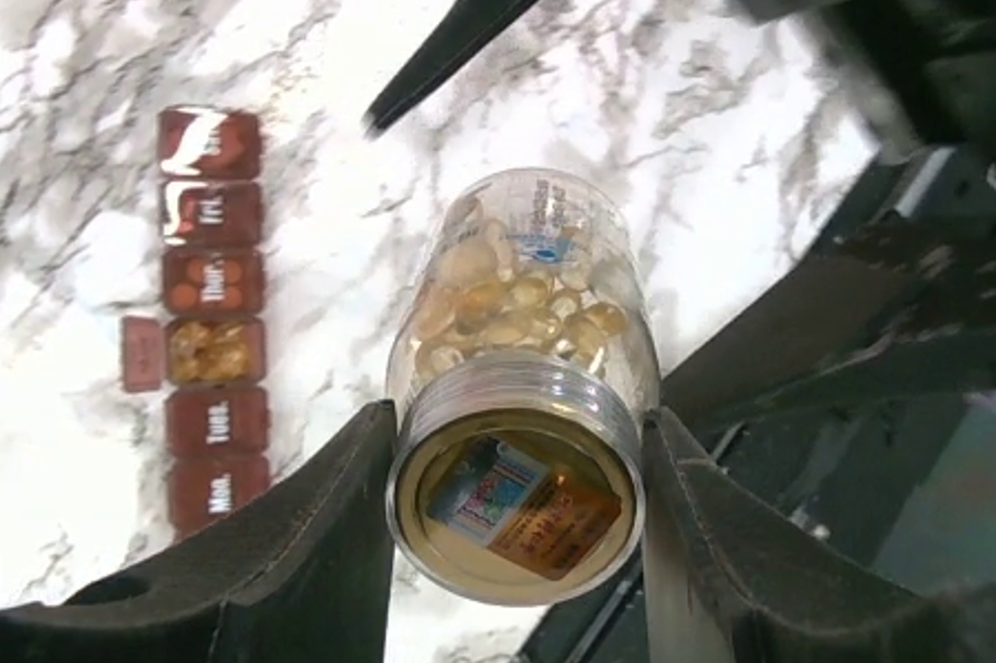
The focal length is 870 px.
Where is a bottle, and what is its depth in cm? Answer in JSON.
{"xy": [522, 371], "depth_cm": 13.1}
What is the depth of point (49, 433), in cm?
34.4
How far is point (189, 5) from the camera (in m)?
0.374
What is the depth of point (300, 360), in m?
0.387
